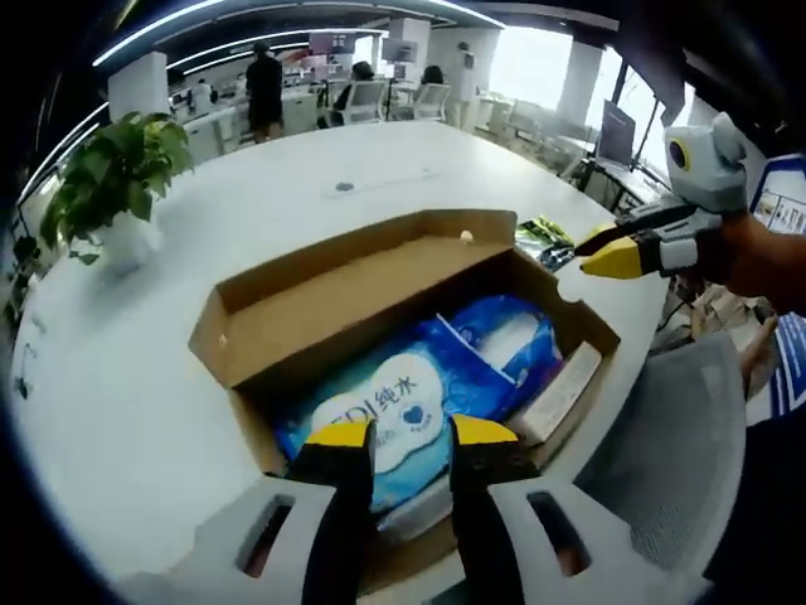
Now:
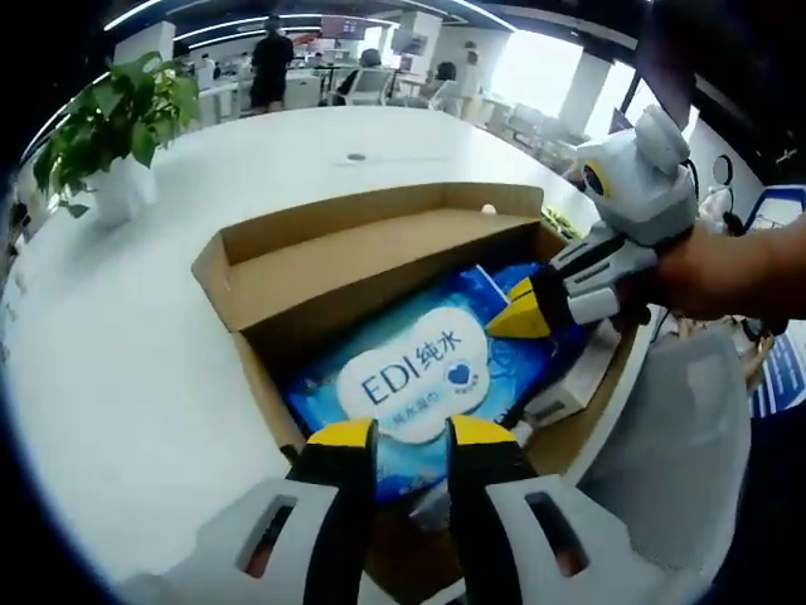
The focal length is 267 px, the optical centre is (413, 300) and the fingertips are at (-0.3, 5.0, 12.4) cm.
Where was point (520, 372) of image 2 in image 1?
[475, 410]
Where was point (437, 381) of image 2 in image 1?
[394, 421]
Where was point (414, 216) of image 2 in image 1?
[396, 249]
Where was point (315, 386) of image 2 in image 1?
[295, 425]
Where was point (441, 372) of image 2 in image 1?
[397, 413]
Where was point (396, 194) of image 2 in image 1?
[378, 229]
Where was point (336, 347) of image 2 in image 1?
[311, 392]
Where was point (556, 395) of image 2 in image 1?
[516, 427]
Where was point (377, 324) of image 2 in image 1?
[346, 371]
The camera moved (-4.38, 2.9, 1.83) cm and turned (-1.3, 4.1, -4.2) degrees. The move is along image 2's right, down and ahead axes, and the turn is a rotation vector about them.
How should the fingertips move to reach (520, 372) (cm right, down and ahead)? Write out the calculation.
In image 1: (475, 410)
Lens distortion: small
With the camera's turn undone = (475, 410) rotated by (1.3, -4.1, 4.2) degrees = (447, 405)
Shift in x = 447 - 520 = -73 px
Pixels from centre = 447 - 413 = 34 px
Depth = (focal length * move right - pixels from centre * move ahead) / shift = (267 * (-4.38) - 34 * 1.83) / (-73) = (-1169.46 - 62.22) / (-73) = -1231.68 / (-73) = 16.9 cm
Right of the camera ≈ 7.4 cm
Down from the camera ≈ 5.0 cm
Offset = (right, down, depth) - fingertips = (7.4, 5.0, 16.9) - (-0.3, 5.0, 12.4) = (7.7, 0.0, 4.5) cm
Would the fingertips close on that exact spot? no
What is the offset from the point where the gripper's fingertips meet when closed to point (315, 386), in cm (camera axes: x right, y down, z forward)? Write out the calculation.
In image 1: (295, 425)
Lens distortion: too large to triangulate
Estimated depth ≈ 15.5 cm
Right of the camera ≈ -6.2 cm
Down from the camera ≈ 5.5 cm
Offset = (right, down, depth) - fingertips = (-6.2, 5.5, 15.5) - (-0.3, 5.0, 12.4) = (-5.9, 0.5, 3.1) cm
Would the fingertips close on that exact spot? no
